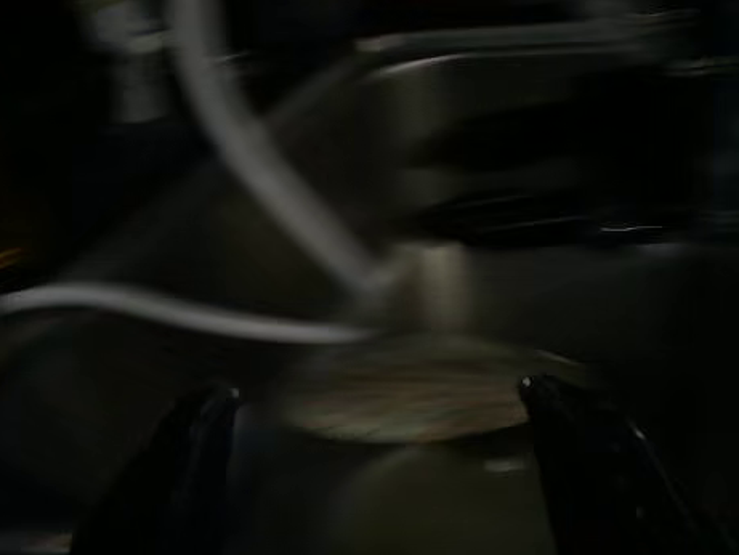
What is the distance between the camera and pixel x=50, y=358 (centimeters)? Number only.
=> 33.4
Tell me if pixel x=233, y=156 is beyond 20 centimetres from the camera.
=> yep
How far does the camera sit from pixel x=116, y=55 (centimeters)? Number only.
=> 41.7
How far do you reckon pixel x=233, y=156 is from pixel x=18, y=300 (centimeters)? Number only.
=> 13.8
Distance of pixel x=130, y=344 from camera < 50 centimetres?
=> yep
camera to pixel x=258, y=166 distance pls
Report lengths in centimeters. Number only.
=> 31.9
